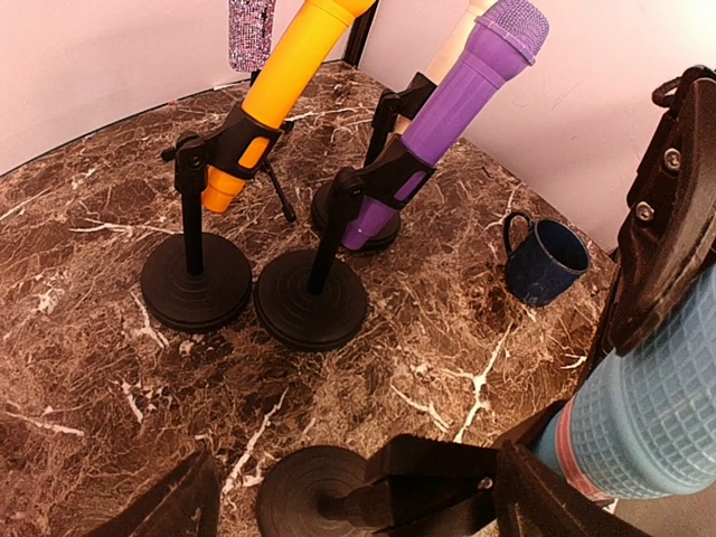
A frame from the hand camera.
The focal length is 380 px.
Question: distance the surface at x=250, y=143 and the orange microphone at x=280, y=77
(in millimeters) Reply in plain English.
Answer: The distance of the surface at x=250, y=143 from the orange microphone at x=280, y=77 is about 50mm.

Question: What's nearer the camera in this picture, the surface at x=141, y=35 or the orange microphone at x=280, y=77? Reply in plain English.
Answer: Checking the surface at x=141, y=35 against the orange microphone at x=280, y=77, the one with less depth is the orange microphone at x=280, y=77.

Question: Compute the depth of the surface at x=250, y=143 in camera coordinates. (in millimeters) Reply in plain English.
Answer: The picture puts the surface at x=250, y=143 at a depth of 252mm.

